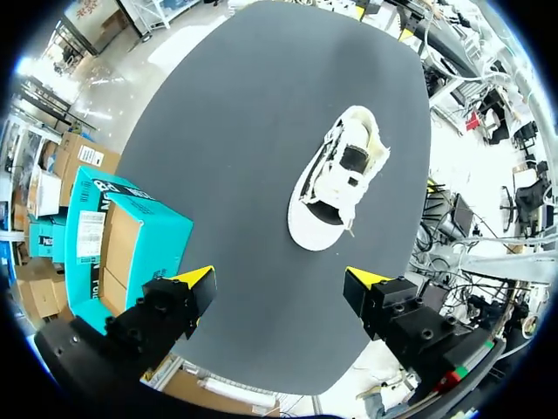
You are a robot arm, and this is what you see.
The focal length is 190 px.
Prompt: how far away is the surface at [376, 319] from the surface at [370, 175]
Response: 195 millimetres

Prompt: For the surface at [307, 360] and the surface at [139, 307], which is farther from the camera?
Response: the surface at [307, 360]

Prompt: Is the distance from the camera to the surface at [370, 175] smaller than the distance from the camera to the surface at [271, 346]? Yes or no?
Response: yes

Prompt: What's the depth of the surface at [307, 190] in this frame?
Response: 261 millimetres

